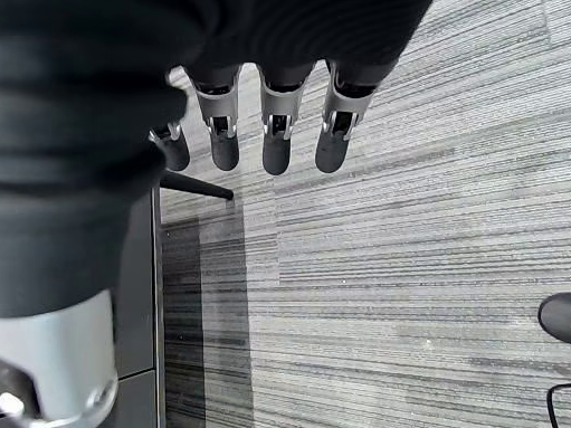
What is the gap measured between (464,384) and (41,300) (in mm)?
612

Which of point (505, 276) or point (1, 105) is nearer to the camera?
point (1, 105)

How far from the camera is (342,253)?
0.658 meters

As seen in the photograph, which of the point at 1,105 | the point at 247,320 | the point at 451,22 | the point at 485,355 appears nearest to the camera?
the point at 1,105

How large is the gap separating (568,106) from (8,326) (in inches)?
26.10

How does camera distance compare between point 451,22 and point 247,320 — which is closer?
point 451,22

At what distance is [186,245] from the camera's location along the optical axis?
858 millimetres

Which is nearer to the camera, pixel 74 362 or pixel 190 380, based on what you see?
pixel 74 362

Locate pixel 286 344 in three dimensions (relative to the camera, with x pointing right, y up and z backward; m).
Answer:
(0.003, -0.263, -0.687)

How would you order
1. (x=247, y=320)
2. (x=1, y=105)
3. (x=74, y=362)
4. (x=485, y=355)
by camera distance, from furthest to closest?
1. (x=247, y=320)
2. (x=485, y=355)
3. (x=74, y=362)
4. (x=1, y=105)

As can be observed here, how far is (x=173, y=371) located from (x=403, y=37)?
0.910 meters

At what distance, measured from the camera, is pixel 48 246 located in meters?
0.061

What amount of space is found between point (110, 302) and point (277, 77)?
92mm

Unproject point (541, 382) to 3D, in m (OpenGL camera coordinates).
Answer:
(0.346, -0.230, -0.494)

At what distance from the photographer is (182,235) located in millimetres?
869

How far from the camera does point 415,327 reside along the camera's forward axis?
1.892ft

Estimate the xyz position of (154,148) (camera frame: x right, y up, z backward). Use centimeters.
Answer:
(-2.8, 1.4, -7.5)

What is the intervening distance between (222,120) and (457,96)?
55.5cm

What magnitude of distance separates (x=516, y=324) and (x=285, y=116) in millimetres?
522

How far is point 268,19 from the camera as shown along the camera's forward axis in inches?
2.86

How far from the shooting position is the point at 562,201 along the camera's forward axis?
52.2cm

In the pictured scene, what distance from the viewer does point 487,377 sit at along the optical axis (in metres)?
0.521

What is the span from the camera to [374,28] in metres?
0.079
